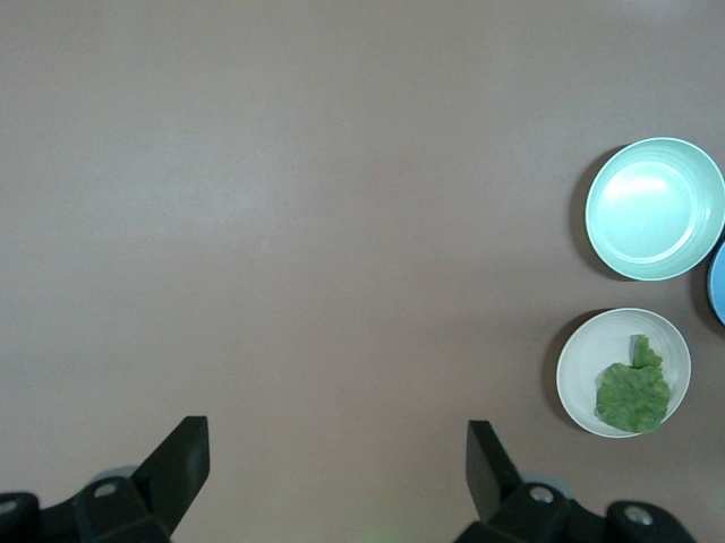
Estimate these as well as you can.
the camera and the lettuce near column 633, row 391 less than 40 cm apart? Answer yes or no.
No.
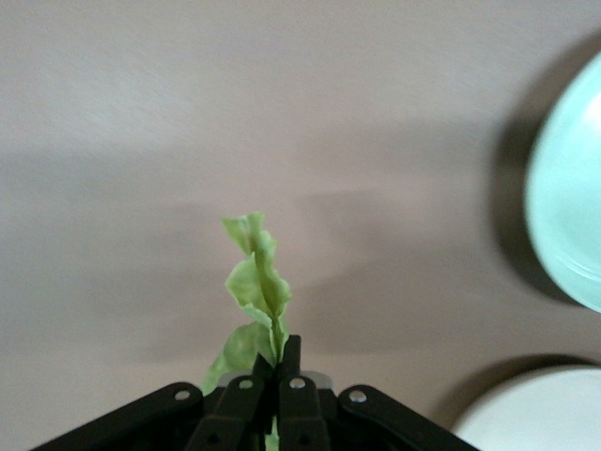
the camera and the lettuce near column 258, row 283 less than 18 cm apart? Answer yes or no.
Yes.
